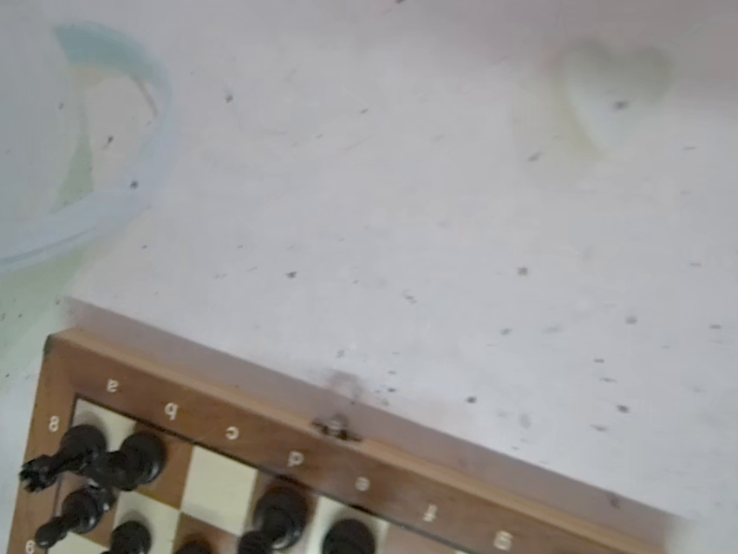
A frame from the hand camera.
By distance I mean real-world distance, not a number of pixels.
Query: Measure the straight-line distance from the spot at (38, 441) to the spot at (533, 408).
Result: 192 mm.
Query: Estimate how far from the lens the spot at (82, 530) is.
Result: 227 mm.
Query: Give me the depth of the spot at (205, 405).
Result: 218 mm.
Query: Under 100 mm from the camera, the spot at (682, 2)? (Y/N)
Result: N.
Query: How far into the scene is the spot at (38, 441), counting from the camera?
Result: 236 mm.
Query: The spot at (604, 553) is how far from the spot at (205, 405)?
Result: 146 mm.
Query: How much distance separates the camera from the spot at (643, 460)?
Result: 199 mm.
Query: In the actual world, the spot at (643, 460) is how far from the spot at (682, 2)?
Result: 142 mm.
